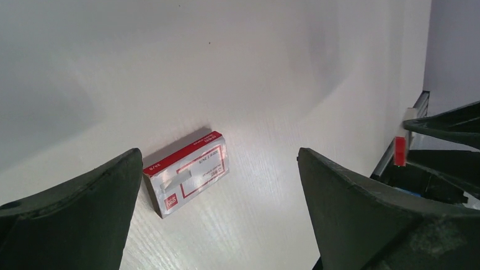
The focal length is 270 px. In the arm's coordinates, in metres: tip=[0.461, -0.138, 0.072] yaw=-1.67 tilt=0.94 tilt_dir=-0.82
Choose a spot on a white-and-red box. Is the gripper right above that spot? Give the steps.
White-and-red box: at (182, 175)
Where the gripper would land: (164, 133)
Error right in the picture ~ 0.006 m
Error up in the picture ~ -0.031 m
Picture right, in the arm's axes = (cos(yaw), sin(yaw)) = (cos(-1.67), sin(-1.67)) = (-0.099, -0.995)
Picture up, in the arm's axes = (-sin(yaw), cos(yaw)) = (0.995, -0.099)
Move = error right * picture right + error up * picture up = 0.006 * (-0.099, -0.995) + (-0.031) * (0.995, -0.099) = (-0.031, -0.003) m
New position = tip + move = (0.461, -0.138) + (-0.031, -0.003) = (0.430, -0.141) m
Length of the move = sqrt((-0.031)**2 + (-0.003)**2) = 0.031 m
Lined up (within 0.02 m)? 0.031 >= 0.02, so no
